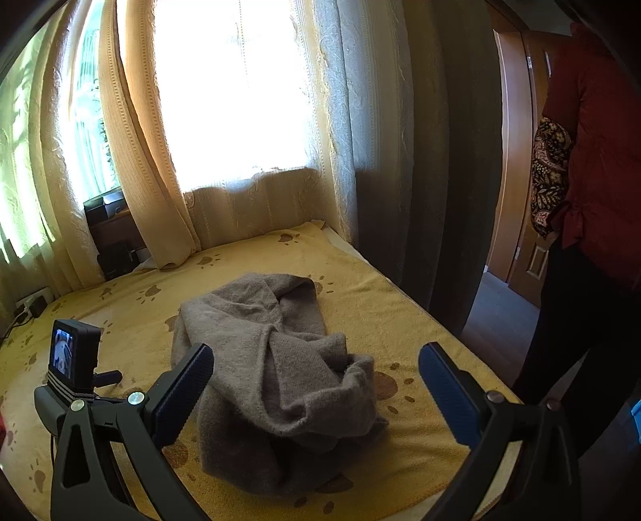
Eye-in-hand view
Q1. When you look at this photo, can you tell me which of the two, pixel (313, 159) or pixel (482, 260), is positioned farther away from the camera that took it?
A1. pixel (482, 260)

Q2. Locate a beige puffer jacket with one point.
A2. Beige puffer jacket not found.

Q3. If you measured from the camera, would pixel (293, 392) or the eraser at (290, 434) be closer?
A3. No eraser in view.

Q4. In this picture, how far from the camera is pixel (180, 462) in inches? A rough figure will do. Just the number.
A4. 7

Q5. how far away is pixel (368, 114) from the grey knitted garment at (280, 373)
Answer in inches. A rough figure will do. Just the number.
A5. 24

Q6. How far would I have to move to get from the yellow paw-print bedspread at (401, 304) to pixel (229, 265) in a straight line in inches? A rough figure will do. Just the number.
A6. 15

